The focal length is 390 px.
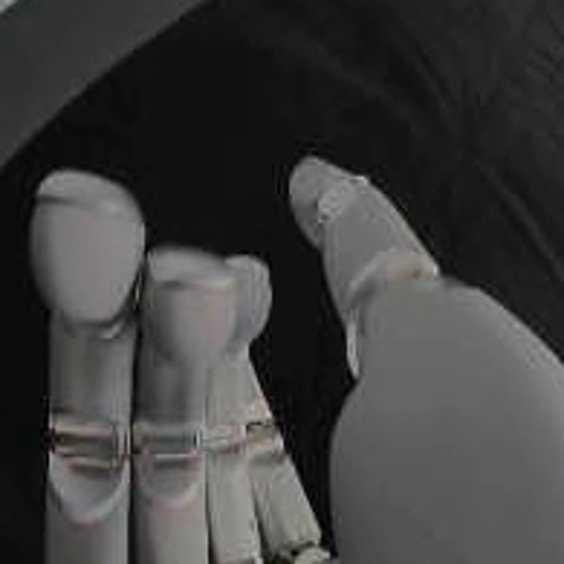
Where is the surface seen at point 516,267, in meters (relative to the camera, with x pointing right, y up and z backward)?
(0.530, 0.037, -0.786)

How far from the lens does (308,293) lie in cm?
61.6

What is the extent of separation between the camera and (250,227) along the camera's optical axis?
62.1cm

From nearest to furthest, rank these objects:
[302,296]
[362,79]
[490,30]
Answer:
1. [302,296]
2. [362,79]
3. [490,30]

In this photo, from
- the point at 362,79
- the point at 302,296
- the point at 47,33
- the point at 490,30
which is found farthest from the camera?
the point at 490,30

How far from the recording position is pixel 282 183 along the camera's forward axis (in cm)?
66.1

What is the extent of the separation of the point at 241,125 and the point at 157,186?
0.176m

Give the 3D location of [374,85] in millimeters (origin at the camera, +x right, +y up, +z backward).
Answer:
(195, 351, -809)

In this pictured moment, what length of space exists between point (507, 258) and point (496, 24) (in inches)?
30.80

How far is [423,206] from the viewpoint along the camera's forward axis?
748mm

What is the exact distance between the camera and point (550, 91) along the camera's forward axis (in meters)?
1.119

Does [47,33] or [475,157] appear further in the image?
[475,157]

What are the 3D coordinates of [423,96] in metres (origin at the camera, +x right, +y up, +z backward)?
(0.326, 0.360, -0.854)

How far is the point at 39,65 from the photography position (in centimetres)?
19.5

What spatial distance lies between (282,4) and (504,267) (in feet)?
2.233

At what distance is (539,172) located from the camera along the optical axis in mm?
935

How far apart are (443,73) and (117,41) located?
2.958 ft

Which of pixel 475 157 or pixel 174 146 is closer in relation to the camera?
pixel 174 146

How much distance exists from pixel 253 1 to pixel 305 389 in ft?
2.151

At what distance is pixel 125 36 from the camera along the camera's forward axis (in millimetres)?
249

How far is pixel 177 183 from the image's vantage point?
604 mm

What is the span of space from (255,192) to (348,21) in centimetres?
47.2
